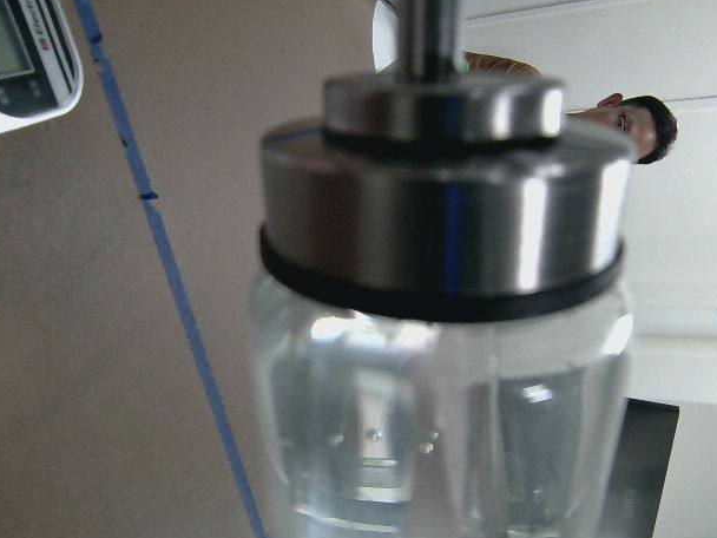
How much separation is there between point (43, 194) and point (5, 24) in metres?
0.068

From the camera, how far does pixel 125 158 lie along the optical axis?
0.277 meters

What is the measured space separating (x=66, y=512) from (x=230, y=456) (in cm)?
12.5

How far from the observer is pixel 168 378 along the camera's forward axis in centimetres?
30.6

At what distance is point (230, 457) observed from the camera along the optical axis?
1.180 feet

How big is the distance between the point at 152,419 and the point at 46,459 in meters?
0.063

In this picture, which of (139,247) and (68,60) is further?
(139,247)

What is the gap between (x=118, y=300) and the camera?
27.3 cm

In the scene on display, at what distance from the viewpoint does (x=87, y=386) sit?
0.255 m

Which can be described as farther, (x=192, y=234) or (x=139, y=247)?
(x=192, y=234)

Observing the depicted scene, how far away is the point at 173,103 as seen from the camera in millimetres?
311

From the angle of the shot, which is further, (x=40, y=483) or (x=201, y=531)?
(x=201, y=531)

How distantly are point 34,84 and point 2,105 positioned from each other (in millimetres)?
17

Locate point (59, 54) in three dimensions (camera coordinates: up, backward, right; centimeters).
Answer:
(8.5, -21.7, -11.9)

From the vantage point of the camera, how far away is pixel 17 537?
8.73 inches

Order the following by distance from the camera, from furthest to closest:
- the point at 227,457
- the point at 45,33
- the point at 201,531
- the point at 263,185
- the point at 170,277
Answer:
1. the point at 263,185
2. the point at 227,457
3. the point at 201,531
4. the point at 170,277
5. the point at 45,33

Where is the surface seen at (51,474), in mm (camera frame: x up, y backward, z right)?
(-89, -237, -133)

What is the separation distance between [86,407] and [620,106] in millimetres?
1548

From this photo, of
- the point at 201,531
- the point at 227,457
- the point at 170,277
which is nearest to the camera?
the point at 170,277

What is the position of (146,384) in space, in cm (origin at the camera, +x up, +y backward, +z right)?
(-6.1, -29.0, -11.2)

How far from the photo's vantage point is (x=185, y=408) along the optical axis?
1.047 feet

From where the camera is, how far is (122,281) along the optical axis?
0.902 ft

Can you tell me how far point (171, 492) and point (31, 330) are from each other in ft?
0.430
